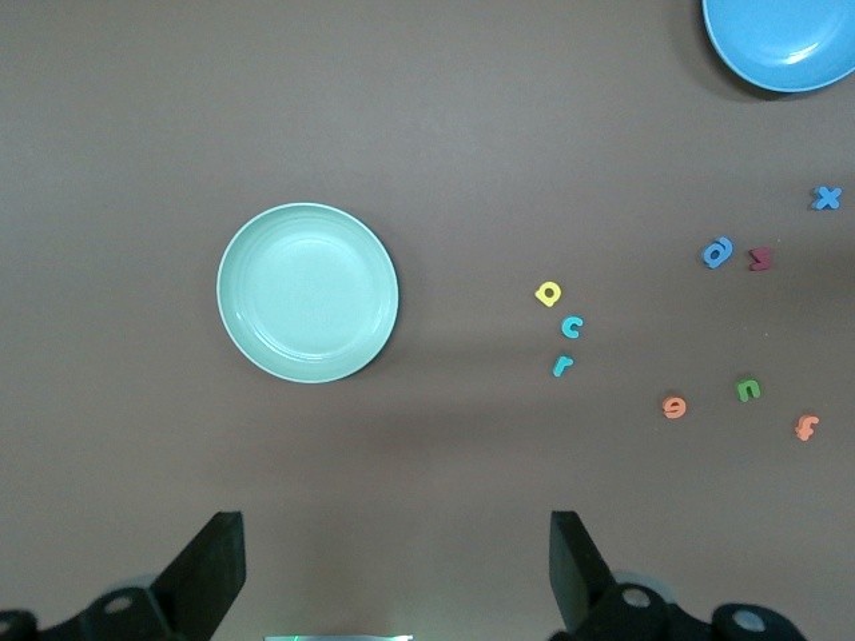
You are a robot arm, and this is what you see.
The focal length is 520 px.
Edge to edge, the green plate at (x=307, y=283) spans 19.6 centimetres.
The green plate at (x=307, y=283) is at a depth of 58.0 centimetres.
